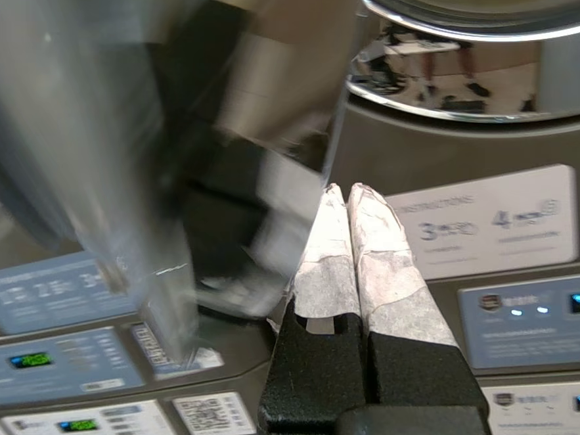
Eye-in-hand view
Compare the depth of the surface at 116,336 and the surface at 525,65. Which is farther?
the surface at 116,336
For this image, determine the depth of the surface at 48,280. Report lengths in m.
~0.55 m
Can you see whether the surface at 450,176 or the surface at 80,345 is farther from the camera?
the surface at 80,345
